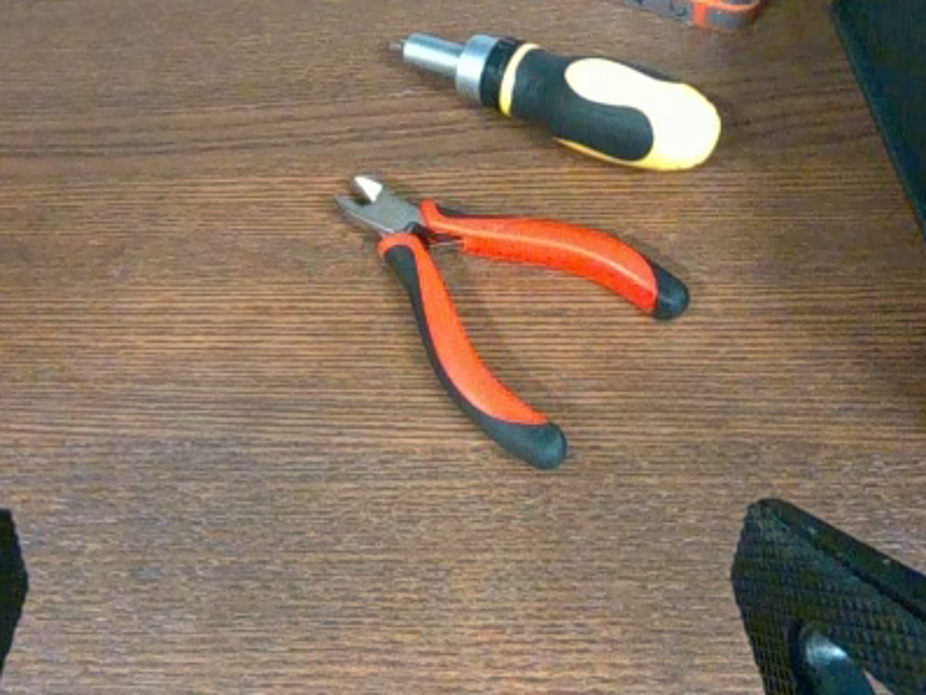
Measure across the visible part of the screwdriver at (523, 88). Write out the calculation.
True span: about 11.0 cm
Edges: (404, 59), (716, 137)
Span in the image = sqrt((716 - 404)^2 + (137 - 59)^2) = 322 px
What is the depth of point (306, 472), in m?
0.21
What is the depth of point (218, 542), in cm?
19.9
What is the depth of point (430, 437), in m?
0.21
